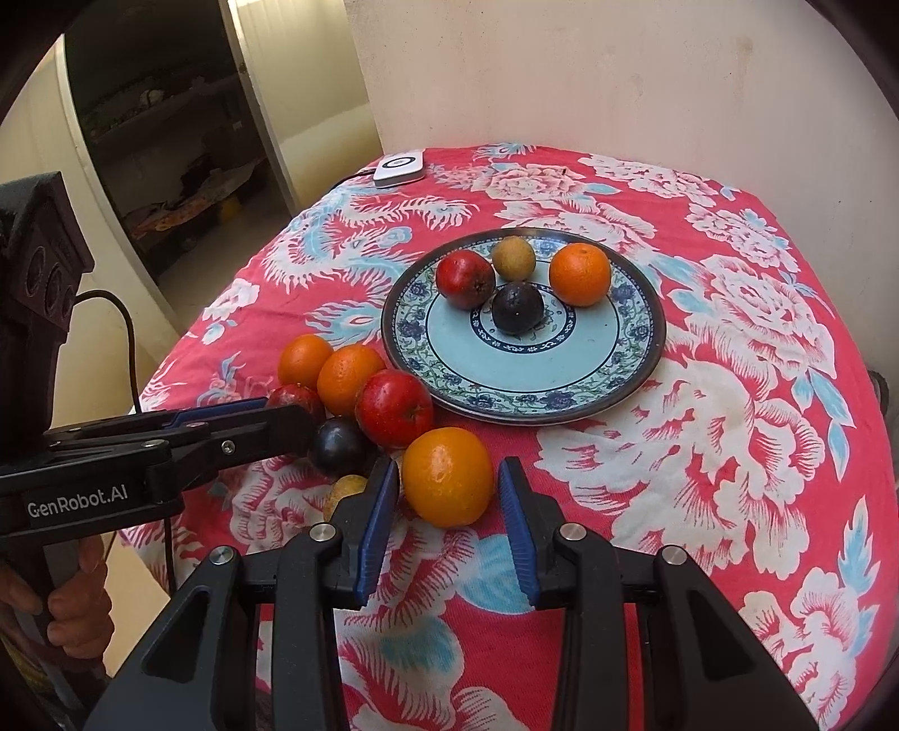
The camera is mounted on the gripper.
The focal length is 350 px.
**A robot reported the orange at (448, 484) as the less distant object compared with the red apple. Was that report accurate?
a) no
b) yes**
b

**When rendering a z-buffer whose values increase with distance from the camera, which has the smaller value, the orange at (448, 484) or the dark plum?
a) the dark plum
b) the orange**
b

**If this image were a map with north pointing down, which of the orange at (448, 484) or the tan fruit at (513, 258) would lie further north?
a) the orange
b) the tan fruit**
a

